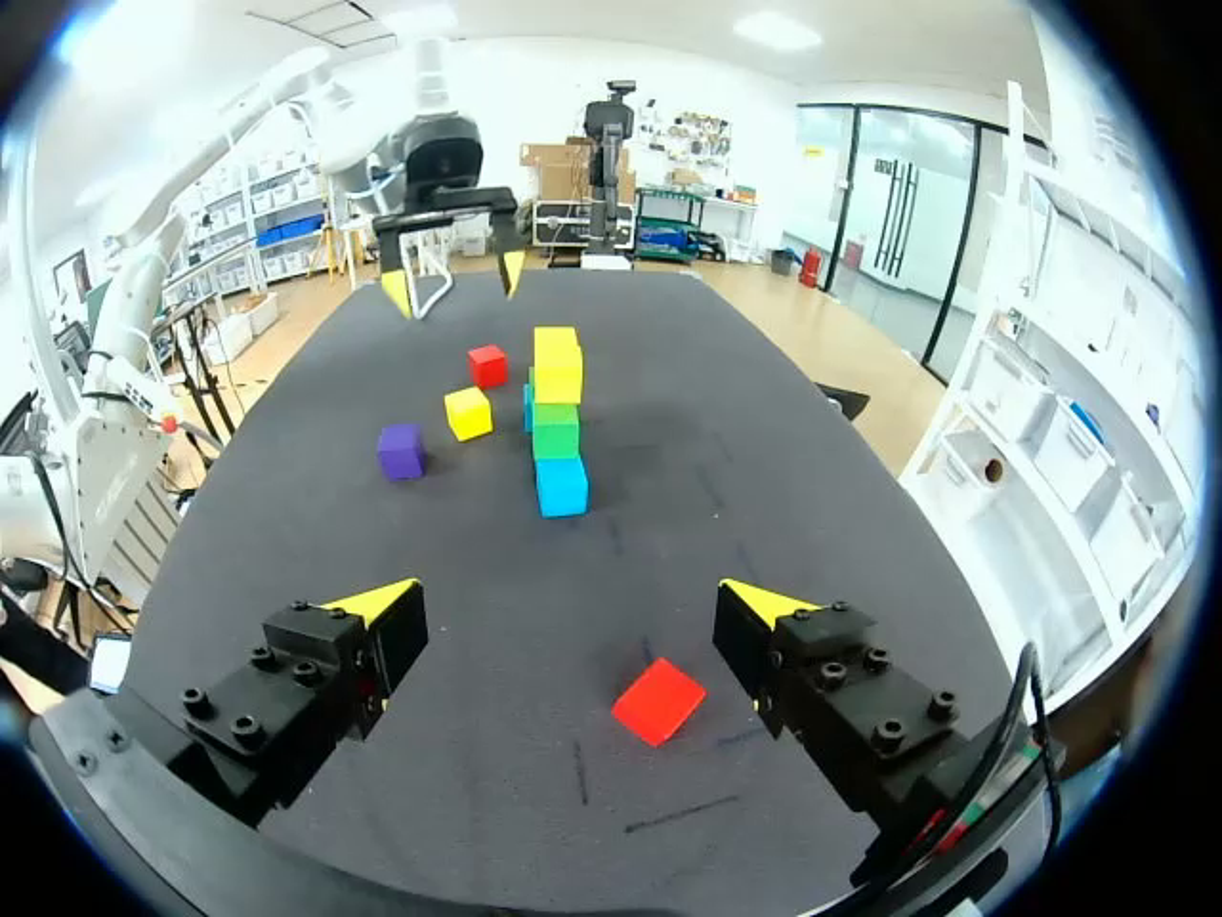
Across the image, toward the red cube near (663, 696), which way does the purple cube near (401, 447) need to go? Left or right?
right

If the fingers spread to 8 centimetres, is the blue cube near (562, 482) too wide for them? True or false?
false

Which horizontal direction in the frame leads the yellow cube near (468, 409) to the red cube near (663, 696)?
right

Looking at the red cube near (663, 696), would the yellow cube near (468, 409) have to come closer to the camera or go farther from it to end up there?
closer

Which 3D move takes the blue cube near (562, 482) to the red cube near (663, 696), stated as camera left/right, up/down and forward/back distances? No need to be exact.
right: 5 centimetres, down: 9 centimetres, back: 11 centimetres

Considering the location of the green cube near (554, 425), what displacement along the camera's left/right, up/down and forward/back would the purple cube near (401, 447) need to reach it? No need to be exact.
right: 11 centimetres, up: 2 centimetres, back: 1 centimetre

